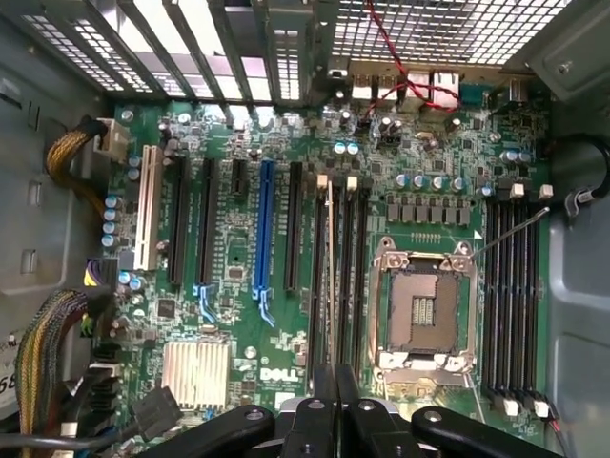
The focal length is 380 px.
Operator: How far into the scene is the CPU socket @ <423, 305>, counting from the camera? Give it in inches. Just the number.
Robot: 10.5
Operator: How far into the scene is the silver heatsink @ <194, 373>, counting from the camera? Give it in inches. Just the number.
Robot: 10.1
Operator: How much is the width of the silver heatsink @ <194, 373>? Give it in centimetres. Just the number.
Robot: 4.4
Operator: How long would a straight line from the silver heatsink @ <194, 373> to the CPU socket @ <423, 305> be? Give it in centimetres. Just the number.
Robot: 16.7
